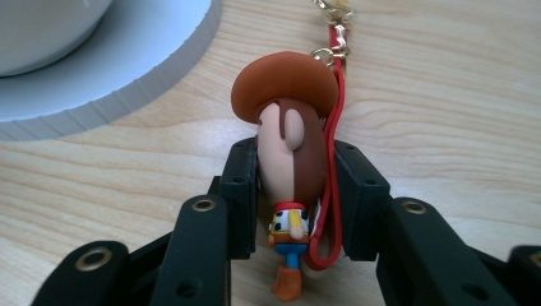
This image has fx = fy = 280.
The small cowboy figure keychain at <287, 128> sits 80 mm from the camera.
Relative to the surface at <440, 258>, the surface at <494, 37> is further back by 96 mm.
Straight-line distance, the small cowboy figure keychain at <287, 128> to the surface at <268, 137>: 7 mm.
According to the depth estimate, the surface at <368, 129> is 124 mm from the camera.
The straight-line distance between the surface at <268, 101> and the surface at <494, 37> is 144 mm.
